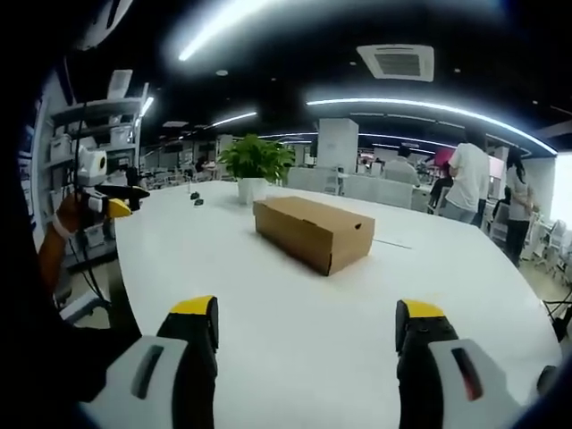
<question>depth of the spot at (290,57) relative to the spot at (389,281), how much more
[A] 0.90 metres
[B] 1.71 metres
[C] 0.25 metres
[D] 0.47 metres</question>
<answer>B</answer>
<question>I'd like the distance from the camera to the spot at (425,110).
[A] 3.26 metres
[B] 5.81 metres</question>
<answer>A</answer>
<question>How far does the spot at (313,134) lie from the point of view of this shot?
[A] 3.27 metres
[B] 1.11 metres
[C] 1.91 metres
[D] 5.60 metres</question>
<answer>D</answer>
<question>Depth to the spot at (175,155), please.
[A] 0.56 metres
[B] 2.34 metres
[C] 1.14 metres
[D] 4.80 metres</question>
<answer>D</answer>
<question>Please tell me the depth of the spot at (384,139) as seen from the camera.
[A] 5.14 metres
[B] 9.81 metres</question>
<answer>A</answer>
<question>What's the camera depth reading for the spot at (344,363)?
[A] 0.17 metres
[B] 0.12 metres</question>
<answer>A</answer>
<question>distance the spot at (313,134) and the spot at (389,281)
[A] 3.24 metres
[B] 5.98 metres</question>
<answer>B</answer>
